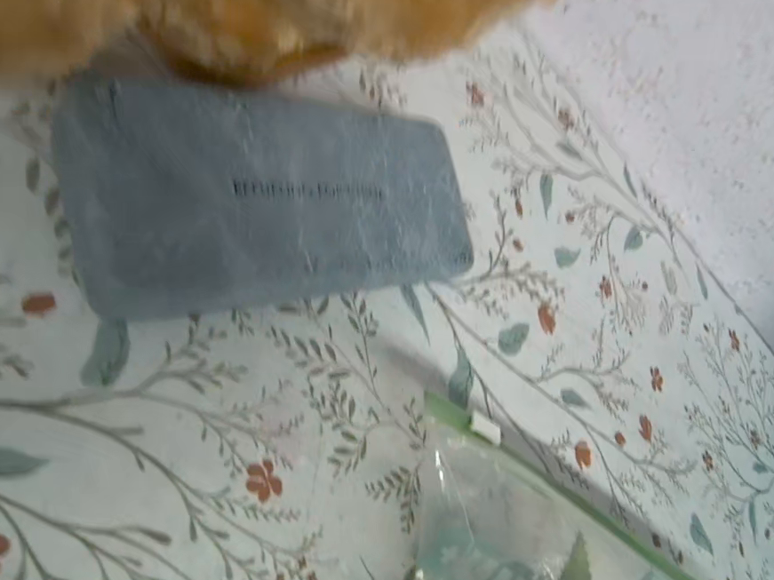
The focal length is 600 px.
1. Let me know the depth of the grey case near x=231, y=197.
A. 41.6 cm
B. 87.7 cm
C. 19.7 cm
C
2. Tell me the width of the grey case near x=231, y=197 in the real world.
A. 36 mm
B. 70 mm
B
